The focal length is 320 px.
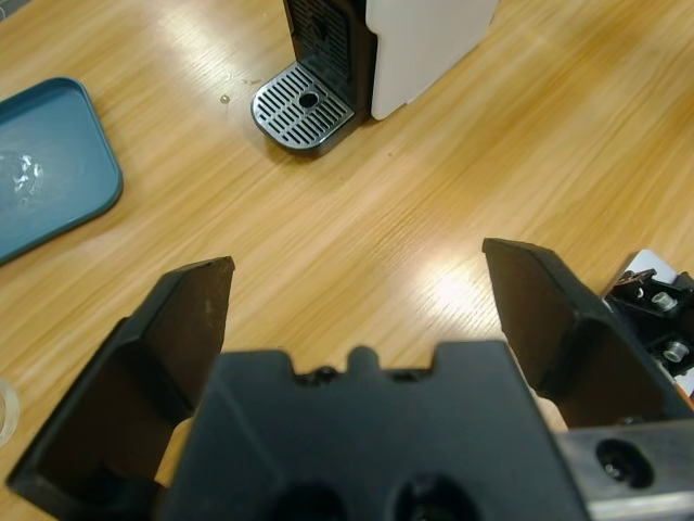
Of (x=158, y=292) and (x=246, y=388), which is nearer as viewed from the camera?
(x=246, y=388)

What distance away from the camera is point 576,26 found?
37.9 centimetres

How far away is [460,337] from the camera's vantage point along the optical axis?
288 millimetres

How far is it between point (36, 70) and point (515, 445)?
532 millimetres

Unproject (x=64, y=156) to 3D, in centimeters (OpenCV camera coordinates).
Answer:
(-28.3, -12.2, 30.8)

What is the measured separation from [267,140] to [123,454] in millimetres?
314

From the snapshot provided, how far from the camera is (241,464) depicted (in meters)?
0.044

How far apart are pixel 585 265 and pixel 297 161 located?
298mm

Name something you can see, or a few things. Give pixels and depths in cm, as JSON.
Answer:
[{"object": "drip grate", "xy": [305, 102], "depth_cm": 30.8}]

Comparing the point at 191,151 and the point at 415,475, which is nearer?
the point at 415,475

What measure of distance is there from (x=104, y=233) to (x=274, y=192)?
16.0 centimetres

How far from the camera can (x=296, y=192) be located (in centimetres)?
31.3

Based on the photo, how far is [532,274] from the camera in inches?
3.62

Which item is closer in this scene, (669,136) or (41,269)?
(41,269)

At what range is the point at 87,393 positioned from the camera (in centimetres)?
6.2

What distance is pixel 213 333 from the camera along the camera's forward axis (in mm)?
105

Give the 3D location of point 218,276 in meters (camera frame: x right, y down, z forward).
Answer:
(-0.047, -0.002, 0.111)

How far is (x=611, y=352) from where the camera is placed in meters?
0.070
